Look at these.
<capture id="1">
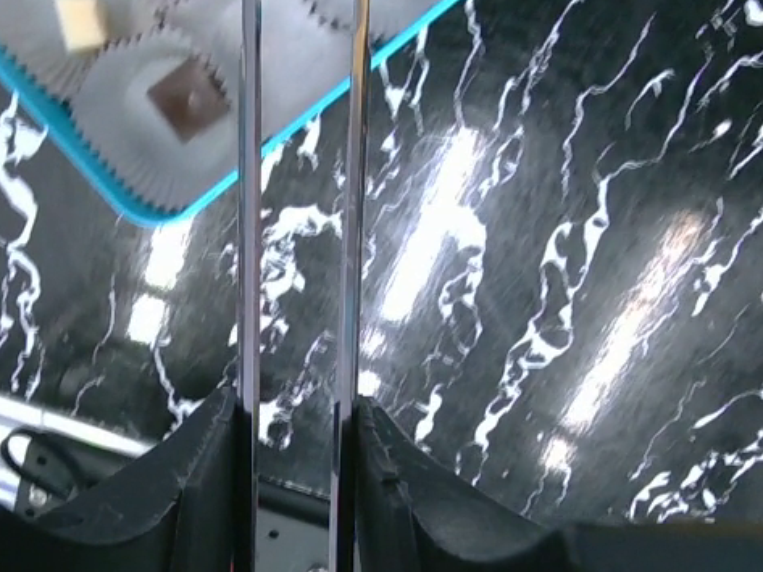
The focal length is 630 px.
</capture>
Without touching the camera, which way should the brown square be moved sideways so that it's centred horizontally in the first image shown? Right
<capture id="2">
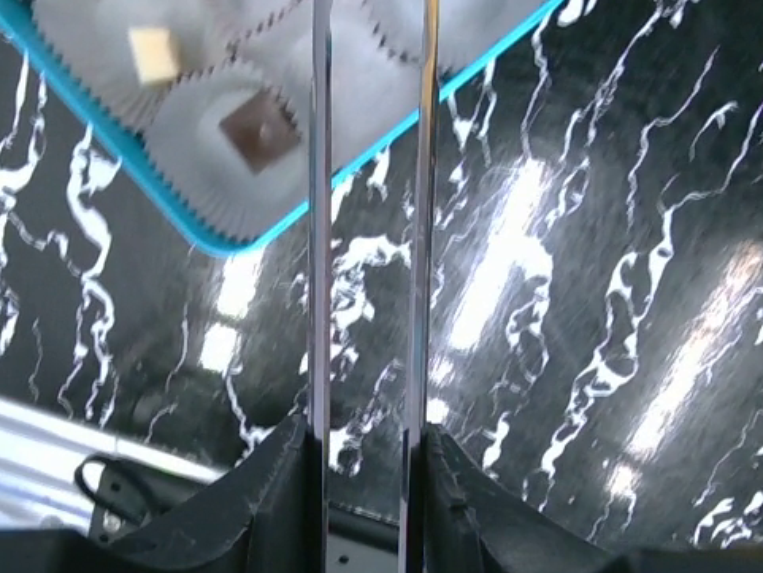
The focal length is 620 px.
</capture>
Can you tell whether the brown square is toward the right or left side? Left
